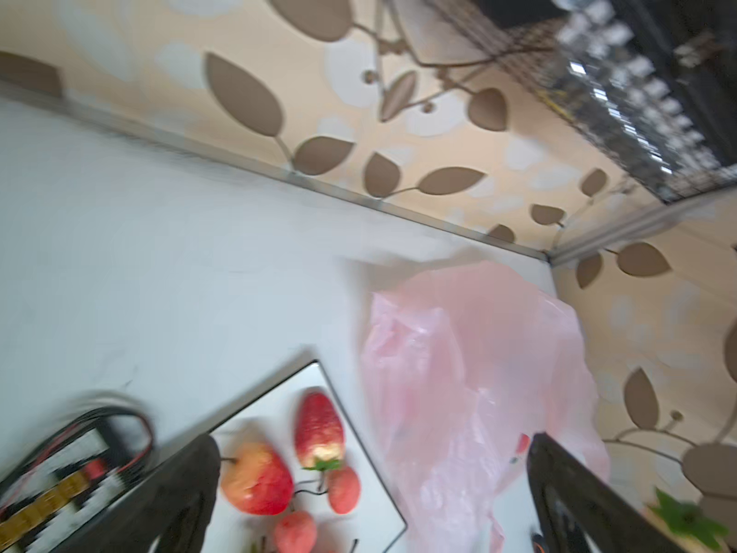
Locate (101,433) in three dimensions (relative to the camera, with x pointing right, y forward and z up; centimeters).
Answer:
(-23.5, 27.6, -12.9)

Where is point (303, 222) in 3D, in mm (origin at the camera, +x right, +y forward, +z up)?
(-96, 460, 75)

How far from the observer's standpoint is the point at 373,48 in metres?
0.335

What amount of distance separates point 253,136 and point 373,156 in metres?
0.174

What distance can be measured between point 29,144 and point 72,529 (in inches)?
13.87

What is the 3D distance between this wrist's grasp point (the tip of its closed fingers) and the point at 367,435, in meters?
0.335

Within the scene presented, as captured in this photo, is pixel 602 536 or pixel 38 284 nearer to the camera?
pixel 602 536

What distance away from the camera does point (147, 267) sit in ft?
1.138

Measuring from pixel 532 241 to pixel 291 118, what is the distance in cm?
60.4

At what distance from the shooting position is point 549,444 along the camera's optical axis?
8.4 cm

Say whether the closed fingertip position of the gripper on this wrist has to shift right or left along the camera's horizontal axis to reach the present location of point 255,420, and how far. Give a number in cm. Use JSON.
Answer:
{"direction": "left", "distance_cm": 12.6}

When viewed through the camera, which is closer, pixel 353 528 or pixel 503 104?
pixel 353 528

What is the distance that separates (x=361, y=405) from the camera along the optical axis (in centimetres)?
41.1

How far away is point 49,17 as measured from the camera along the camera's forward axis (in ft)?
1.000

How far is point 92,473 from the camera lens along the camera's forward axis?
0.263 m

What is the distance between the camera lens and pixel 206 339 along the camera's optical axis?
1.151 ft

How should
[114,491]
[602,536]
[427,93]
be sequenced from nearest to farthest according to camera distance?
[602,536] < [114,491] < [427,93]

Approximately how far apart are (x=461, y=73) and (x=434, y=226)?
0.940 ft

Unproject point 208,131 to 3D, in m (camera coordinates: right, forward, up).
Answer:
(-0.218, 0.424, 0.185)

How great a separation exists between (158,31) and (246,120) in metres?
0.116

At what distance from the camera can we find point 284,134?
43.4 centimetres

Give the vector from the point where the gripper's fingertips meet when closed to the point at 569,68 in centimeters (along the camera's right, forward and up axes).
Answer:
(13.0, 10.3, 17.8)

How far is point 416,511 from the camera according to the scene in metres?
0.343

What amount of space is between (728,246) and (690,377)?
0.755ft

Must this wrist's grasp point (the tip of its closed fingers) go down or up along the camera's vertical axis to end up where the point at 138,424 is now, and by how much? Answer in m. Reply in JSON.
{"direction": "down", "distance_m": 0.079}

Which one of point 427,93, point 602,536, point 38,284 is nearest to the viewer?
point 602,536
